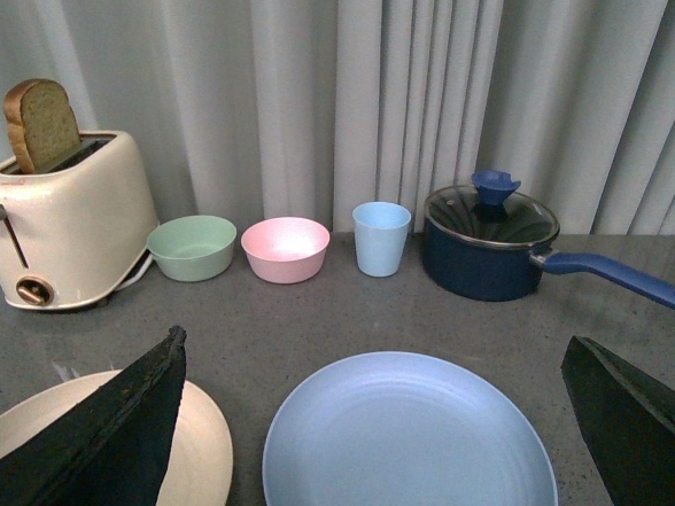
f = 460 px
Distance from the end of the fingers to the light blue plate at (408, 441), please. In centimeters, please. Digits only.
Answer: 33.2
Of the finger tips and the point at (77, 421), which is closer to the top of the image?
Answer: the finger tips
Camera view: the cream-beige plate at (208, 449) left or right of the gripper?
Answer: left
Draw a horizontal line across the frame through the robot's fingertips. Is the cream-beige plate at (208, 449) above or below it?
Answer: below
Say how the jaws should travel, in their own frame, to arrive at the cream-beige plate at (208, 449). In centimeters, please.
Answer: left: 10.9, down: 25.5, forward: 15.9
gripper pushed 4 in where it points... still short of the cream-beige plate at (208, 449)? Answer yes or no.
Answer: yes
